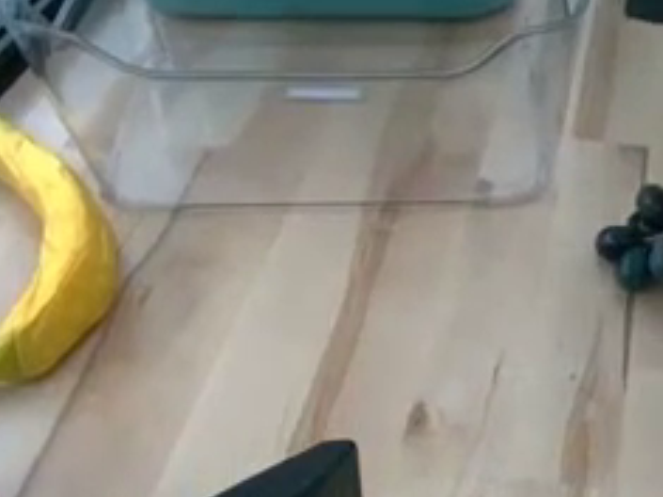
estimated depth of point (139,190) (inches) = 19.8
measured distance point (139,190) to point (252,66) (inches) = 4.8
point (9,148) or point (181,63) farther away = point (181,63)
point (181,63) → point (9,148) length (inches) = 5.4
